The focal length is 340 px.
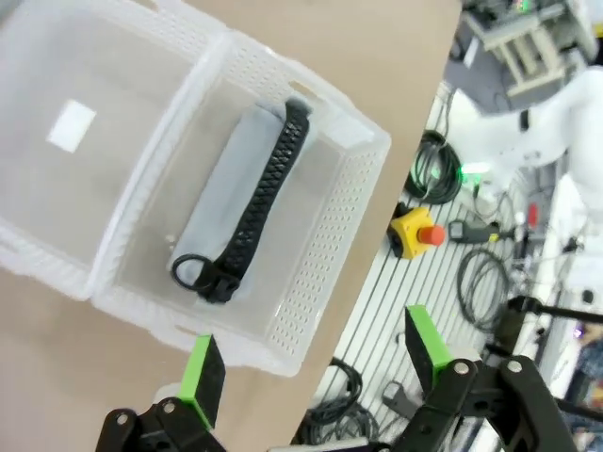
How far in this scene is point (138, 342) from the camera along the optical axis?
12.98 inches

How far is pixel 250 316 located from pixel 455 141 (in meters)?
0.53

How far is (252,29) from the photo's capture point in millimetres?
380

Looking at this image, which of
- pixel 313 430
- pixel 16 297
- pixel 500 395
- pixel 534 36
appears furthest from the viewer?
pixel 534 36

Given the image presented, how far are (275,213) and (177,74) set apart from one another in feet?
0.67

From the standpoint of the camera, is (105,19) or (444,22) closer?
(105,19)

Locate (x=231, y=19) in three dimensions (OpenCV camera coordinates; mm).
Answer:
(-81, -270, 367)

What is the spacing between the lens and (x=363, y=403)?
2.062 ft

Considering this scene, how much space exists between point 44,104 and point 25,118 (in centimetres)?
2.6

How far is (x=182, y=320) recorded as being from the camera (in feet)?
1.15

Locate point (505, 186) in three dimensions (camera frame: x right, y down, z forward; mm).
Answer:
(501, -111, 706)

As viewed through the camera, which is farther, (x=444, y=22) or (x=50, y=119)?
(x=444, y=22)

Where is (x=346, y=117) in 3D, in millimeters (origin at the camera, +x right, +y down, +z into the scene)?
(59, -134, 377)

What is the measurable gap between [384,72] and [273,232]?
293 mm

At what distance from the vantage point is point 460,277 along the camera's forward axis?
711 millimetres

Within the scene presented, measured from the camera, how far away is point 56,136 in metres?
0.29

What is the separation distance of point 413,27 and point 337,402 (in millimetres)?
700

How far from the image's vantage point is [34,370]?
0.867 ft

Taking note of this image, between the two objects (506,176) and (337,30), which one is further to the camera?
(506,176)

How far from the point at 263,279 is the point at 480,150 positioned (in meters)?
0.52

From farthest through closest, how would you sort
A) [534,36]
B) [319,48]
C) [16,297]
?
[534,36]
[319,48]
[16,297]

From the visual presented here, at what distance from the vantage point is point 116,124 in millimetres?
320

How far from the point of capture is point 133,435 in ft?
0.27
